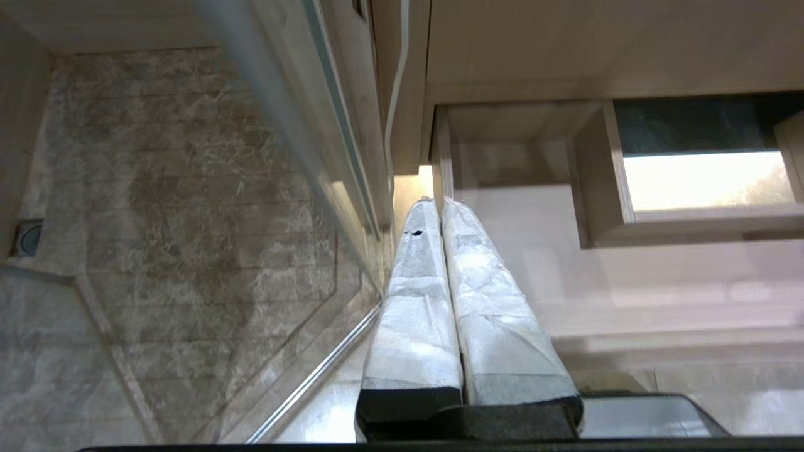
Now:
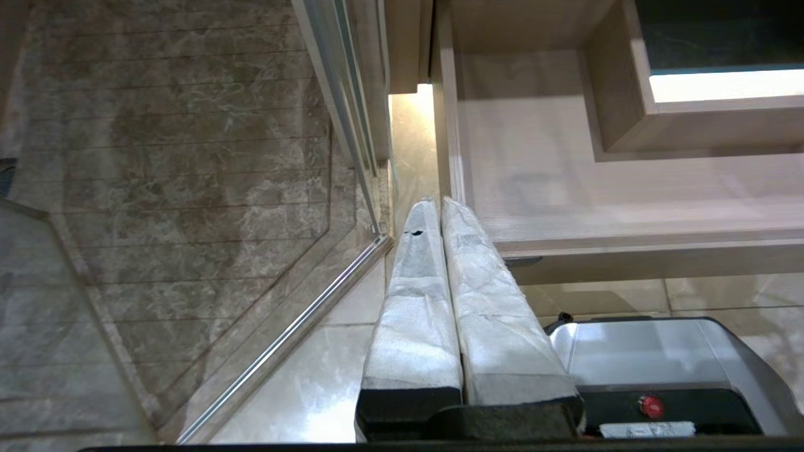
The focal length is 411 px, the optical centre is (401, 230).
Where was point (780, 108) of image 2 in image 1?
[742, 214]
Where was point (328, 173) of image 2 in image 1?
[335, 236]
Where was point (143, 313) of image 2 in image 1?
[164, 371]
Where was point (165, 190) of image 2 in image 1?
[182, 252]
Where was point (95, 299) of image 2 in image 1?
[119, 357]
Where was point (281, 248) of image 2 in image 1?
[291, 309]
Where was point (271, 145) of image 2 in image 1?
[281, 208]
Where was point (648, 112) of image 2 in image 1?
[626, 219]
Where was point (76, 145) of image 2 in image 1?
[98, 208]
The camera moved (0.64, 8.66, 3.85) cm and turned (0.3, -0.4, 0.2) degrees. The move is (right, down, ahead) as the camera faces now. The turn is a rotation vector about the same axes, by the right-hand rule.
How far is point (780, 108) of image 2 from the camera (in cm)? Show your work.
In image 1: (742, 214)
Lens distortion: small
Without the rotation = (742, 214) rotated by (-0.3, 0.4, -0.2) degrees = (747, 215)
Shift in y = 215 - 108 = 107 px
Pixels from centre = 215 - 230 = -15 px
Depth = (focal length * move down - pixels from centre * move ahead) / shift = (411 * 8.66 - (-15) * 3.85) / 107 = (3559.26 - (-57.75)) / 107 = 3617.01 / 107 = 33.8 cm
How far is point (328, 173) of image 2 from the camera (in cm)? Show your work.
In image 1: (335, 236)
Lens distortion: small
Without the rotation = (335, 236) rotated by (-0.3, 0.4, -0.2) degrees = (338, 238)
Shift in y = 238 - 173 = 65 px
Pixels from centre = 238 - 230 = 8 px
Depth = (focal length * move down - pixels from centre * move ahead) / shift = (411 * 8.66 - 8 * 3.85) / 65 = (3559.26 - 30.8) / 65 = 3528.46 / 65 = 54.3 cm
